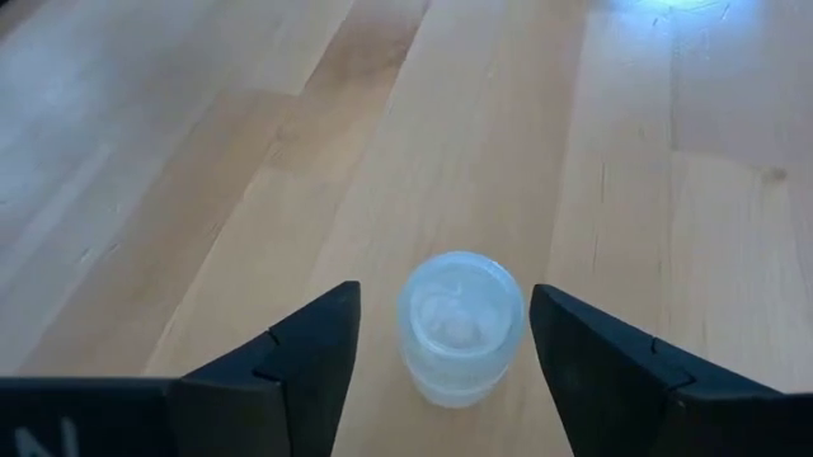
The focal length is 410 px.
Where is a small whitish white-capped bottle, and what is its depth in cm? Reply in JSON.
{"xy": [461, 304], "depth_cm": 10.0}
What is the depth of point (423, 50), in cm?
23.4
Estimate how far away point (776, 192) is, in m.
0.176
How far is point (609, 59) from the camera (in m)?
0.222
